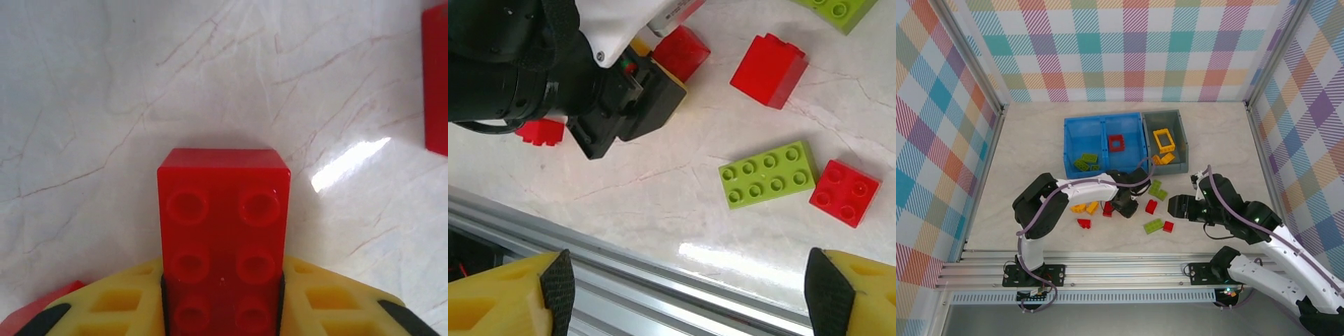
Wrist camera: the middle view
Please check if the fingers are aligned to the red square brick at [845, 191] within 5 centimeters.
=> No.
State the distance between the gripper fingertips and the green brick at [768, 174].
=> 18.6 centimeters.
